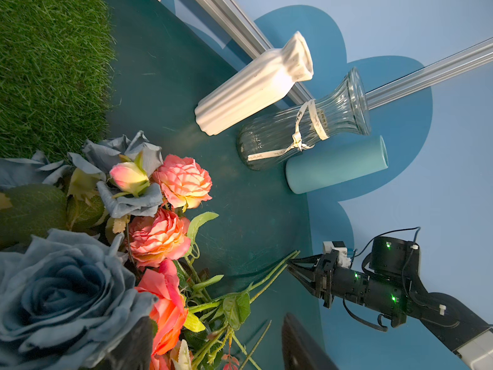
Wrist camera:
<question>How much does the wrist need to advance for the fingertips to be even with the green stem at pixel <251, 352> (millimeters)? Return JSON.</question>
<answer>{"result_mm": 146}</answer>
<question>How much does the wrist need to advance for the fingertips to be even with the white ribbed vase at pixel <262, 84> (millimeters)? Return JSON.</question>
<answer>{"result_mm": 236}</answer>
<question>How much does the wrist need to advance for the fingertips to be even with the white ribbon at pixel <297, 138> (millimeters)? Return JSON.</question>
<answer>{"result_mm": 288}</answer>
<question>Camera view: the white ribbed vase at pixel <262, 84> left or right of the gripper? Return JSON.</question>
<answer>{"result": "right"}</answer>
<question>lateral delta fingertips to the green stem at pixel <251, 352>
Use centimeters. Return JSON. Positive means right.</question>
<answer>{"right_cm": 5.8}</answer>
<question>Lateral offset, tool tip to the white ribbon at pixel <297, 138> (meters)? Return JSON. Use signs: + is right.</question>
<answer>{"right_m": 0.132}</answer>
